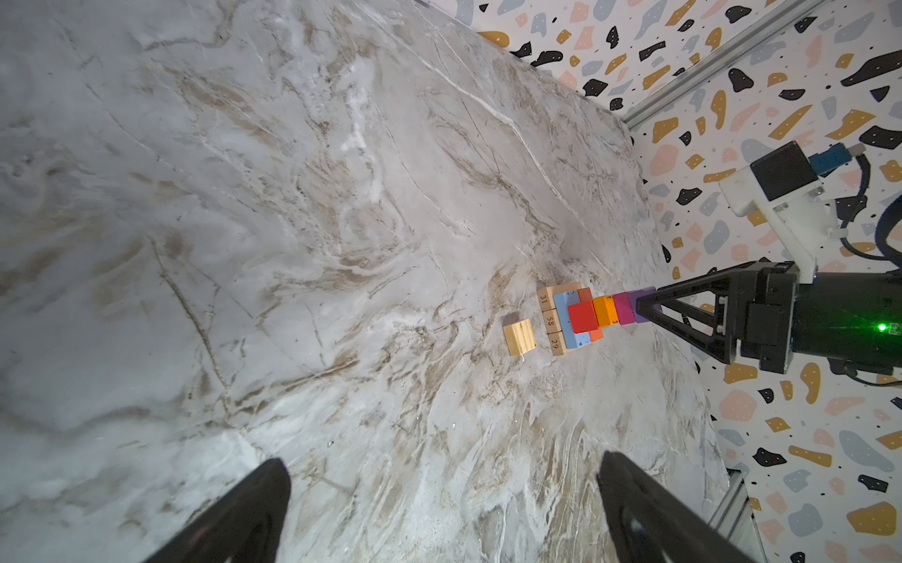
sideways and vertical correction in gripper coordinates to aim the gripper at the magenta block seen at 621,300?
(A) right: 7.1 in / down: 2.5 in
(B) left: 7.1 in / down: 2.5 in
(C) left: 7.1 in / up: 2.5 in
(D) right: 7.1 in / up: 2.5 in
A
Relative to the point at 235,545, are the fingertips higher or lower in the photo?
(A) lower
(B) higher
B
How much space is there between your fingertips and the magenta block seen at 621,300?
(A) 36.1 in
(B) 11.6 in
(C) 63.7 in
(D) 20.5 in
B
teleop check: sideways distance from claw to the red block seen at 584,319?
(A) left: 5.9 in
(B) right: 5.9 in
B
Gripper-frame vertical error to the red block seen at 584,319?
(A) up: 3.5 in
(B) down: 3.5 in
B
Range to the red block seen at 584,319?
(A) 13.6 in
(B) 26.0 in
A
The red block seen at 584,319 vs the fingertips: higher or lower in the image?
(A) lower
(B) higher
B
